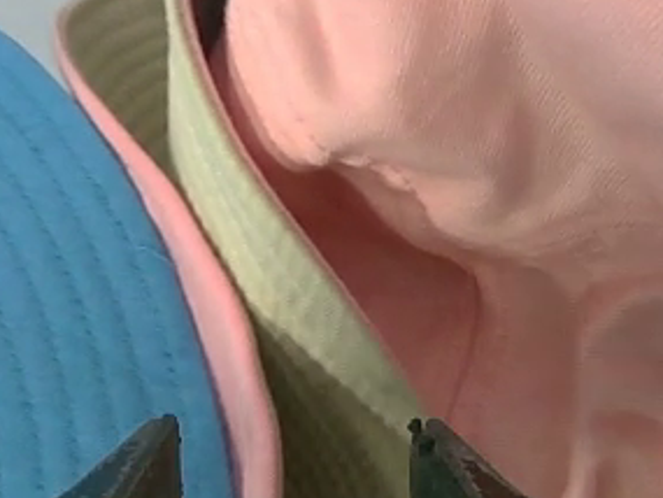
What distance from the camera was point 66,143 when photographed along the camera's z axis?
189 millimetres

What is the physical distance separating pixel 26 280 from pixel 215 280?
0.041 meters

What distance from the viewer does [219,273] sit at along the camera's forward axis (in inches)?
6.40

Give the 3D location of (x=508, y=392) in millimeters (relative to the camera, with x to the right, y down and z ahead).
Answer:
(32, 26, 165)

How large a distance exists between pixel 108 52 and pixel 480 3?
4.06 inches

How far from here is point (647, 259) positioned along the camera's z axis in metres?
0.139

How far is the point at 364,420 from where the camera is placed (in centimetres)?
15.6

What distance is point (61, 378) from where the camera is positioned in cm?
16.7

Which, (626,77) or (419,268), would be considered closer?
(626,77)

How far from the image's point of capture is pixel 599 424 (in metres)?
0.156

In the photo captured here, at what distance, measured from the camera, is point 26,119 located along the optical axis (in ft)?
0.632

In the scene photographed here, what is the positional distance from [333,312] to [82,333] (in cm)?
5.1

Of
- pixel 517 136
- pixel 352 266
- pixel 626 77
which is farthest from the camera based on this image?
pixel 352 266

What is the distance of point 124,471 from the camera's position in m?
0.114

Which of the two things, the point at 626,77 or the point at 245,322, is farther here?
the point at 245,322

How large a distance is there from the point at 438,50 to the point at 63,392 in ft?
0.302

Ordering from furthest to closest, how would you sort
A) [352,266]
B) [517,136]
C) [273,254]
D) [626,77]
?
[352,266] → [273,254] → [517,136] → [626,77]

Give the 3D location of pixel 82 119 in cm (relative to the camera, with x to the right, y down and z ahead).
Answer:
(-5.2, -2.6, 19.1)

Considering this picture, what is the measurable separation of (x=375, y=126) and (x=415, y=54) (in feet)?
0.048

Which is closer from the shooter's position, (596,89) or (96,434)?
(596,89)

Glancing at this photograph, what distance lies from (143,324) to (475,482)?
0.081 metres

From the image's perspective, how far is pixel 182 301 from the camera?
0.564 ft

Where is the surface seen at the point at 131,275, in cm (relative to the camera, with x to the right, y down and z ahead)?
(-3.9, 0.5, 17.4)
